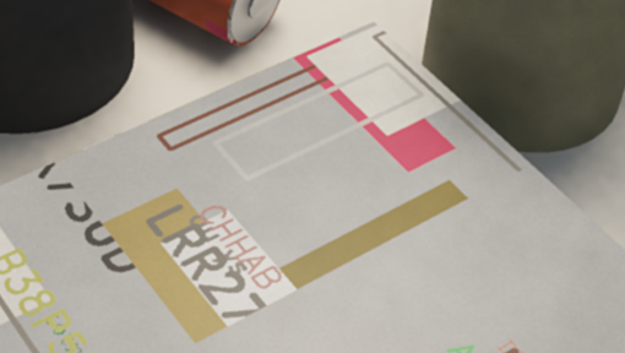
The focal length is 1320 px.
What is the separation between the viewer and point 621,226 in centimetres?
41.1

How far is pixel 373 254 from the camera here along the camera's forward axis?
1.171 ft

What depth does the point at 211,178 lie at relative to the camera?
37.2 cm

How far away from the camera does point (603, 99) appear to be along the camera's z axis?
422 mm

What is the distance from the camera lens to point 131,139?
380mm

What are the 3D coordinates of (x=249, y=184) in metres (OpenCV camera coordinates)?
(-0.018, 0.002, 0.371)

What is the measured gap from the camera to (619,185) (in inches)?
16.64

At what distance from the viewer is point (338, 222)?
1.194 ft

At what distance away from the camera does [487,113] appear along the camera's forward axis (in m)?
0.423

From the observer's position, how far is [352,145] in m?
0.384
